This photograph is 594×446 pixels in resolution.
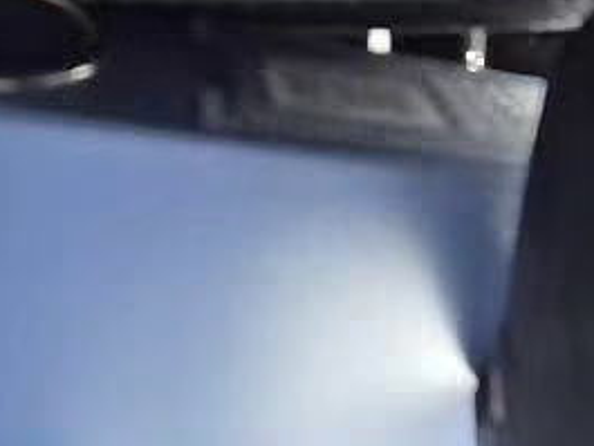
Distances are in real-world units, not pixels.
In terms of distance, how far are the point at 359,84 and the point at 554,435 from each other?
0.045 meters

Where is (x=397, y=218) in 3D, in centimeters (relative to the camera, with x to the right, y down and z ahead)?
(1.1, 0.0, 7.4)

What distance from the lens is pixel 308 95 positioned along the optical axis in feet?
0.242

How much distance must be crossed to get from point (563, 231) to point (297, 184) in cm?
2.7

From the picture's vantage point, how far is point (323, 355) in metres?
0.082

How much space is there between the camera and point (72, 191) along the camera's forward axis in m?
0.069

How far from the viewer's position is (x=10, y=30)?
0.232 feet

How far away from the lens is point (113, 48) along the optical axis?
0.072 meters

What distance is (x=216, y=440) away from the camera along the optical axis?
89mm

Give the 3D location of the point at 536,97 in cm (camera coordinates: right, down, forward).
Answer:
(3.3, -1.7, 8.6)

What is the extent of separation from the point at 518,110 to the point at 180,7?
4.4 centimetres

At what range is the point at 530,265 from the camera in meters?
0.071

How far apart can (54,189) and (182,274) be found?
0.051ft

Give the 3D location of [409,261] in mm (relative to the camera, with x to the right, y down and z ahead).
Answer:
(13, 5, 77)

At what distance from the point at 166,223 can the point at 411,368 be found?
0.036m

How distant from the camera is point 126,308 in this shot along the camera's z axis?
7.7 cm

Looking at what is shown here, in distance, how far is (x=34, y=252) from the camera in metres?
0.072
